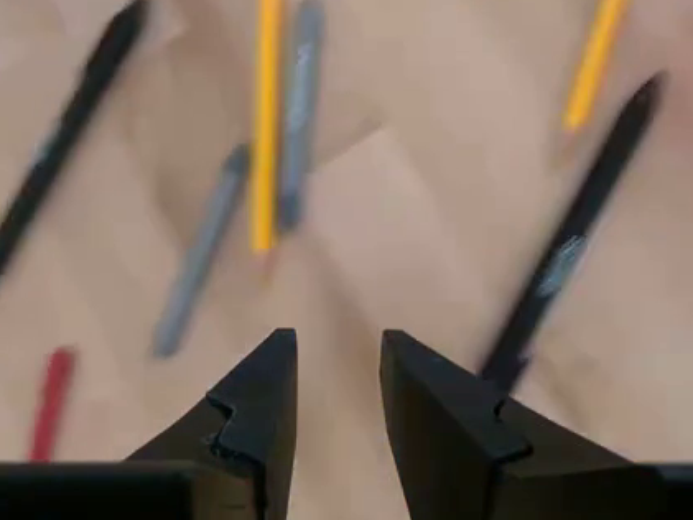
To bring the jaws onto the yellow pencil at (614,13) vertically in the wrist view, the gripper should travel 7.0cm up.
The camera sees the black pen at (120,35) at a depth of 21.6cm.
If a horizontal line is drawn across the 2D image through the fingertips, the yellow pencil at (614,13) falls above it.
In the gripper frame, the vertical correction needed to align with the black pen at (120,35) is 6.5cm up.
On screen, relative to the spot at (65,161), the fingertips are lower.
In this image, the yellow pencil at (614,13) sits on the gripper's right.
